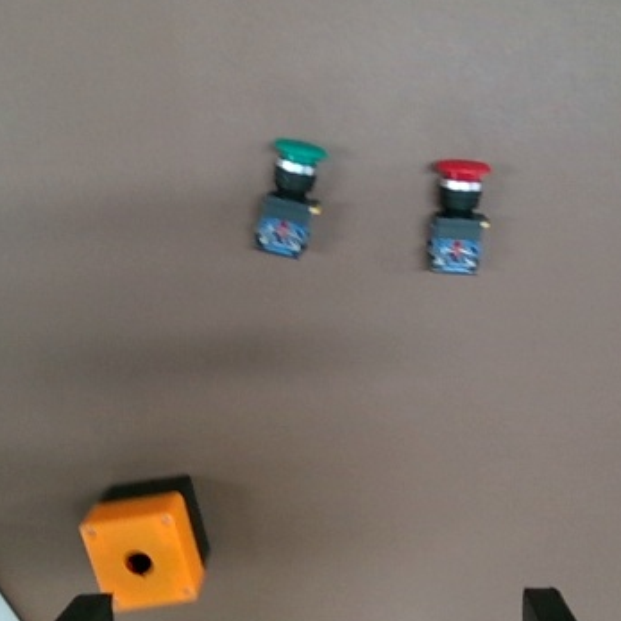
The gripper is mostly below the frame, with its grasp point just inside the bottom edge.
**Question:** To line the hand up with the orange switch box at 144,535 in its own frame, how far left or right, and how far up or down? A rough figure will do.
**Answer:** Move the gripper 6 inches left and 5 inches down.

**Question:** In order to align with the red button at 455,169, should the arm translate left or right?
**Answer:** Right, as far as I can tell.

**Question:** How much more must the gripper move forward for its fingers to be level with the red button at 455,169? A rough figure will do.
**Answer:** Roughly 13 inches.

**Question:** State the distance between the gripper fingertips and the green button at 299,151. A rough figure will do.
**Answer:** approx 14 inches

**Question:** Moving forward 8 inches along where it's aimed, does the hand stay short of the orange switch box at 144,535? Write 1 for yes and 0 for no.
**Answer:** 1

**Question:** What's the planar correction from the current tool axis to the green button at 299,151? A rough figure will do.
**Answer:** To center the green button at 299,151 on the tool axis, the gripper moves 1 inch left and 6 inches up.

